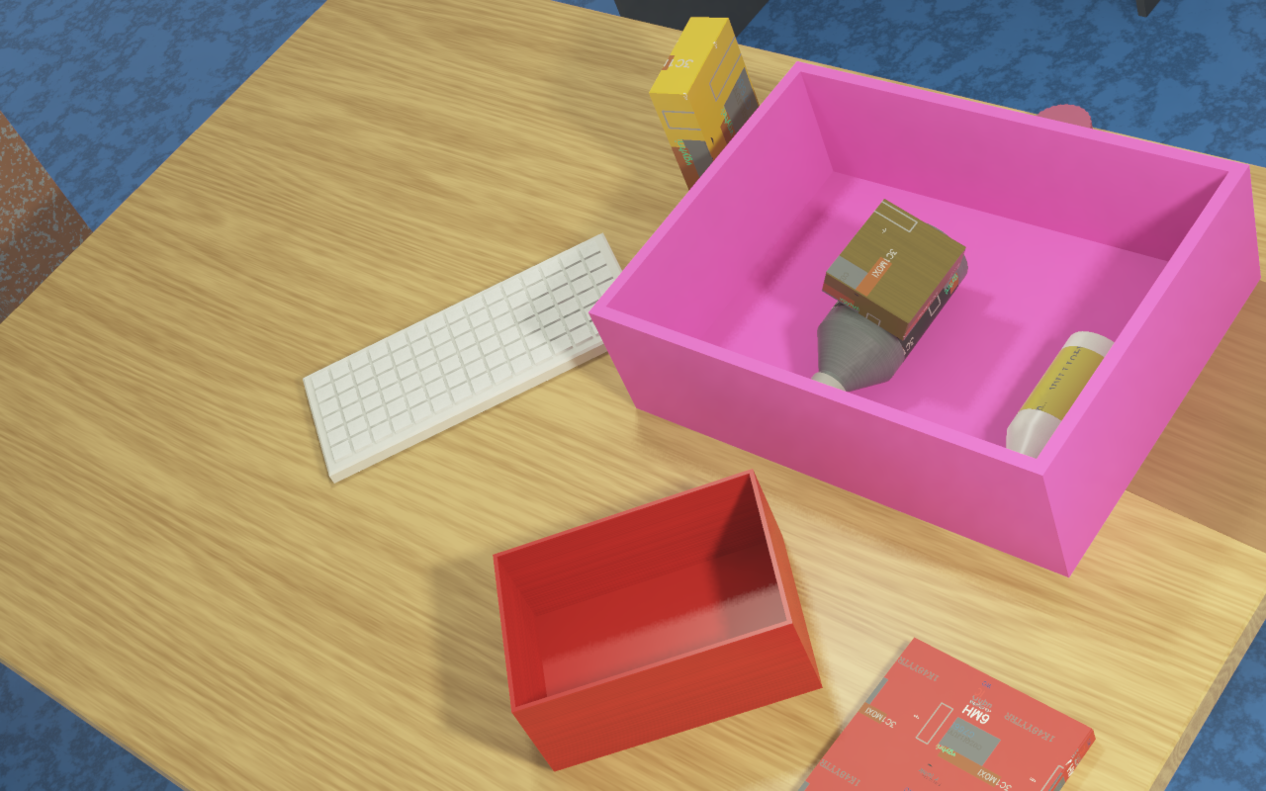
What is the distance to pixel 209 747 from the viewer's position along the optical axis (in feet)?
4.69

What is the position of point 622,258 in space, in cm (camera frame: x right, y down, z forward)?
(-0.9, -12.2, 163.7)

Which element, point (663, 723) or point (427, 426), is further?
point (427, 426)

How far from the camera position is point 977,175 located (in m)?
1.50

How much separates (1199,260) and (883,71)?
1.65m

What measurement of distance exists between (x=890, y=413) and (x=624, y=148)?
55.8cm

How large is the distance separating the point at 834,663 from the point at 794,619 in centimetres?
6.7

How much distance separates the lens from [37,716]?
2.58 metres

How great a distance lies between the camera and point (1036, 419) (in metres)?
1.31

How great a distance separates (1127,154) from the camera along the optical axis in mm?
1365

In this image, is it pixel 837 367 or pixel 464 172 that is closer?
pixel 837 367

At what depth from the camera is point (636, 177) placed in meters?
1.70

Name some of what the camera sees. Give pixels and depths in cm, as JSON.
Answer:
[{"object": "keyboard", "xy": [461, 360], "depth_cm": 159.9}]

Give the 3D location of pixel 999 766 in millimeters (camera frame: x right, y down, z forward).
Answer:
(238, 241, 1191)

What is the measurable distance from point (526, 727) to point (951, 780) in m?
0.29

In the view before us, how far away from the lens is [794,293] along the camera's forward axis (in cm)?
153.8

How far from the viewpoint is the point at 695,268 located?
150.4 centimetres

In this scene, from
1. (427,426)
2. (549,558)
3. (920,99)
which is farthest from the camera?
(427,426)
